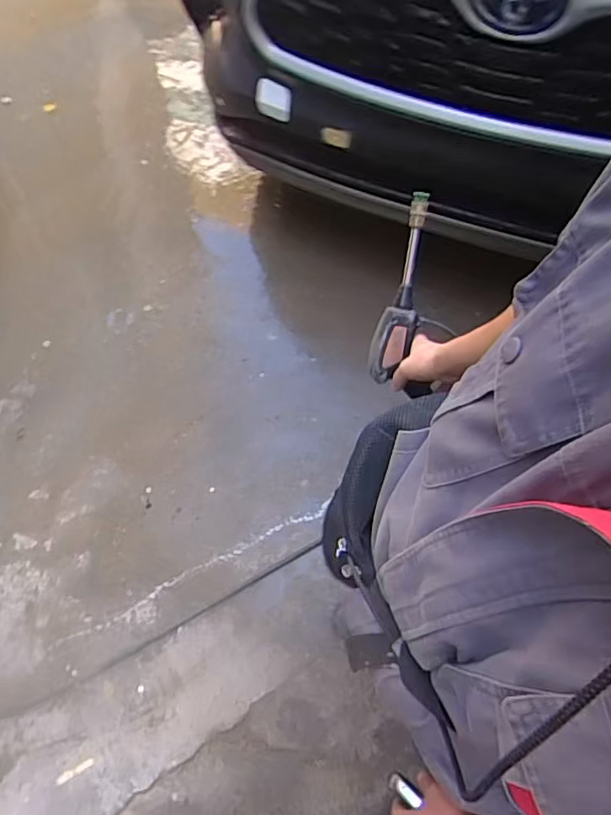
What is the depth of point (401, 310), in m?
0.818
